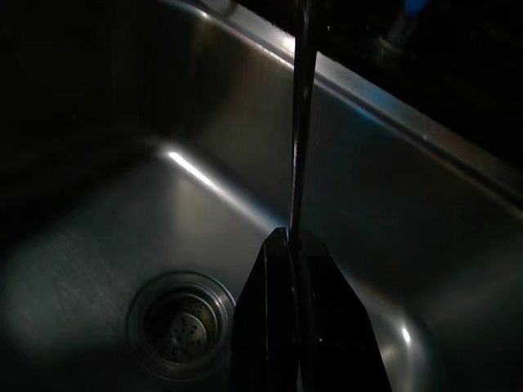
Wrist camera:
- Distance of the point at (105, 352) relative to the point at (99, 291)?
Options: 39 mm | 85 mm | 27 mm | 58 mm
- 58 mm
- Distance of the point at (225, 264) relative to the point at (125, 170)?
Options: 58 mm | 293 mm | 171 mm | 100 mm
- 171 mm
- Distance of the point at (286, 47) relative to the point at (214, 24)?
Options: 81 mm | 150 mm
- 81 mm
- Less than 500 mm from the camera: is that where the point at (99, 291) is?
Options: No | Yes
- Yes
